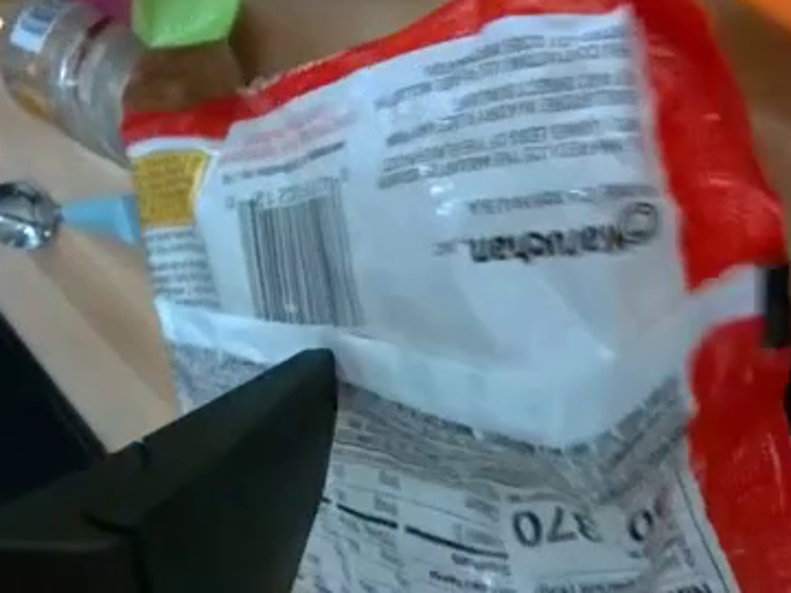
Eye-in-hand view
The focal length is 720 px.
1. How distant is the red-and-white Maruchan ramen packet at (472, 211) from the gripper fingertips?
roughly 0.037 metres
